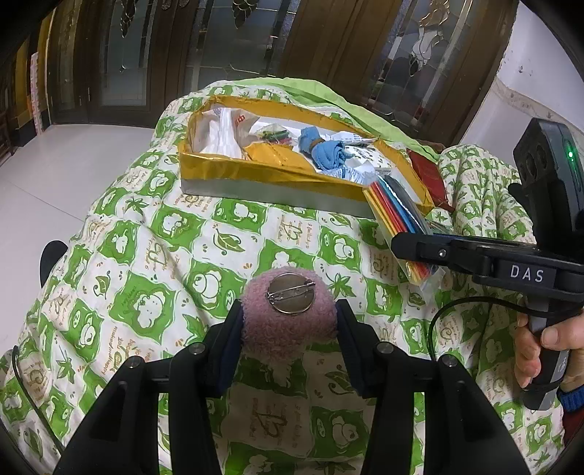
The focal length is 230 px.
**Question:** Tell me by how much the green-patterned quilt seen at (146,263) is farther from the camera than the pink fuzzy brooch seen at (288,322). Measure in cm.
**Answer:** 3.4 centimetres

**Question:** does the camera sit more than 9 centimetres from the point at (289,180)
**Answer:** Yes

**Question:** How far from the camera would you say the tray seen at (256,175) is (cm)?
**Answer:** 17.8 centimetres

**Question:** In the actual world, the point at (151,129) is how far from the pink fuzzy brooch seen at (288,322) (cm)?
**Answer:** 152.2 centimetres

**Question:** How far does the camera sit from the point at (151,129) (cm)?
**Answer:** 107.4 centimetres

**Question:** How far into the scene is the point at (469,171), counting from the camera (cm)?
**Answer:** 31.5 centimetres

**Question:** How far from the camera would you say the point at (261,110) is (cm)?
**Answer:** 29.3 centimetres

